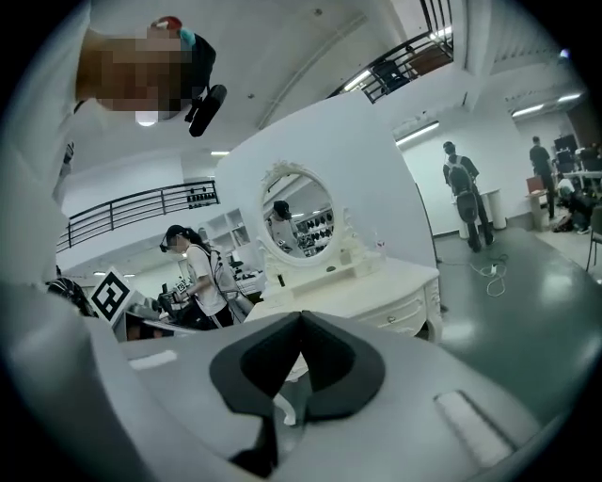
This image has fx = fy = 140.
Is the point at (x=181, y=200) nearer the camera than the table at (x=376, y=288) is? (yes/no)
No
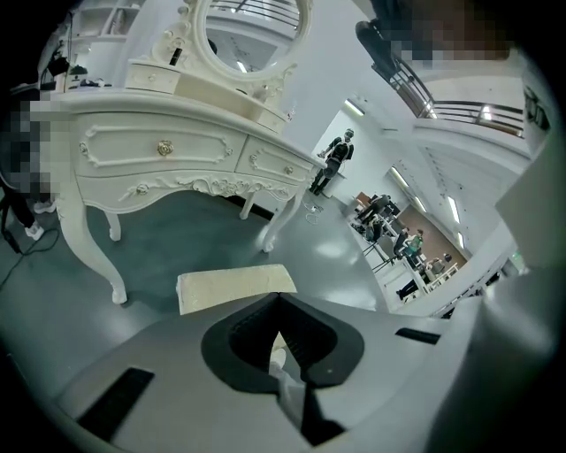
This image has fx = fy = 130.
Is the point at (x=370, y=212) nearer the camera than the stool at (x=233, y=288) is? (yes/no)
No
